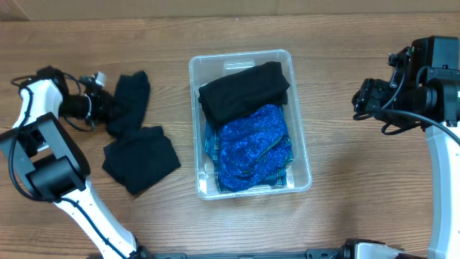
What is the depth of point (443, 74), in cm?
47.5
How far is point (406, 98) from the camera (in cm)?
52.4
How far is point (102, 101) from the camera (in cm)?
81.9
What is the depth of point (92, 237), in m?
0.619
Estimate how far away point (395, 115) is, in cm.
56.2
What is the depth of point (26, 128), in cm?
54.1
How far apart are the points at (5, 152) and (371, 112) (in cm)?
62.1
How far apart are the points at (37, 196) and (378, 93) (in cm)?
61.7
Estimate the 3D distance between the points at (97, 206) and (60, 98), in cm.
25.0
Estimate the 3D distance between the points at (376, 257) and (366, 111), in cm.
26.6
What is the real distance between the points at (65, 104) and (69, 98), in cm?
2.2
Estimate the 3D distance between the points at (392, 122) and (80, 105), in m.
0.690
